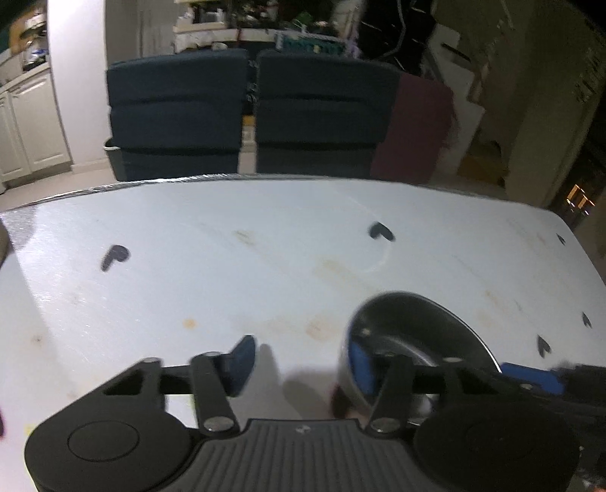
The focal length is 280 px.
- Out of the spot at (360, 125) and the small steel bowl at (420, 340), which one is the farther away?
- The spot at (360, 125)
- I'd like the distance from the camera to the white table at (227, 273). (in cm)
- Approximately 22.1cm
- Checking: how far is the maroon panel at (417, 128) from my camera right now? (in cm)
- Approximately 153.0cm
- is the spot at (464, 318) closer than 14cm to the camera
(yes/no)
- No
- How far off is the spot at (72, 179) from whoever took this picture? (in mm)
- Approximately 1446mm
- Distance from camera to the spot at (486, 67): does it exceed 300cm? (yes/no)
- No
